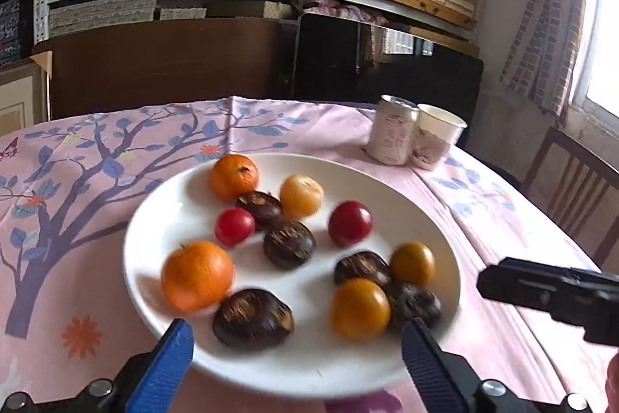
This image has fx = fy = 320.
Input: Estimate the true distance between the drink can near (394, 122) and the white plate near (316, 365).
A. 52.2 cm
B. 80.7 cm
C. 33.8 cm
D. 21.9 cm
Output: C
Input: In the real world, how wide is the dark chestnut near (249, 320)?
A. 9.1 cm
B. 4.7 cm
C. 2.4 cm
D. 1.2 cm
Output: B
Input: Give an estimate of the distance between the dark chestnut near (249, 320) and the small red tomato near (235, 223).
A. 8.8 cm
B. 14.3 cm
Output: A
